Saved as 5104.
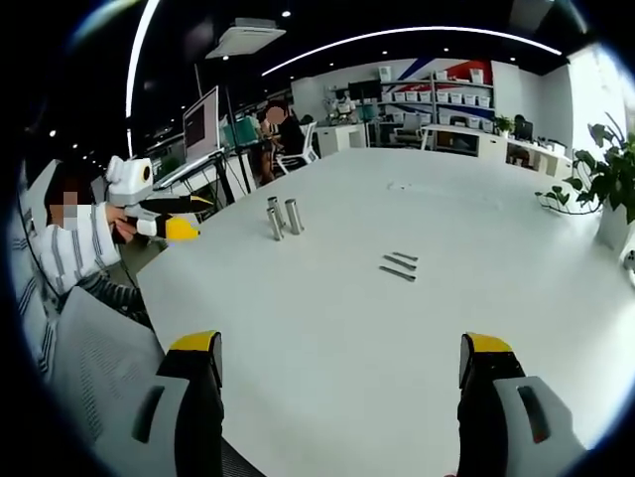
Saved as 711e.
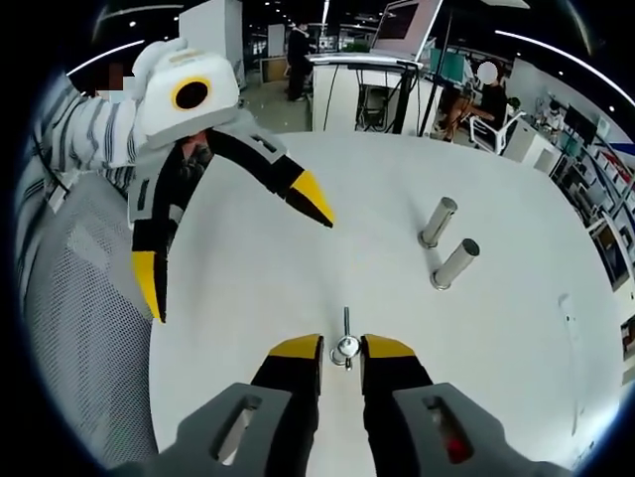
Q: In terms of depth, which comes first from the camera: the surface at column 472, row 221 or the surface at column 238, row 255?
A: the surface at column 238, row 255
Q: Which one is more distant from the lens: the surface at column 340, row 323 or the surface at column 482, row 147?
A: the surface at column 482, row 147
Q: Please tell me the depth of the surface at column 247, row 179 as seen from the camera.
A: approx. 11.7 inches
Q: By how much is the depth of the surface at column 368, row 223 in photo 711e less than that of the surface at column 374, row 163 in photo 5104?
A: 20.1 inches
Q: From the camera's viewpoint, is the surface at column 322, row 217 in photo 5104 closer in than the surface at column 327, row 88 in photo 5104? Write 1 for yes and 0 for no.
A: 1
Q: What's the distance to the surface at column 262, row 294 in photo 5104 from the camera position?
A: approx. 10.8 inches
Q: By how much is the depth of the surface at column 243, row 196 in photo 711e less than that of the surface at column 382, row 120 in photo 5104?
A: 175.5 inches
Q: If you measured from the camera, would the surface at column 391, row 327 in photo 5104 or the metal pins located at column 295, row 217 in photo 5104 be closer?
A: the surface at column 391, row 327 in photo 5104
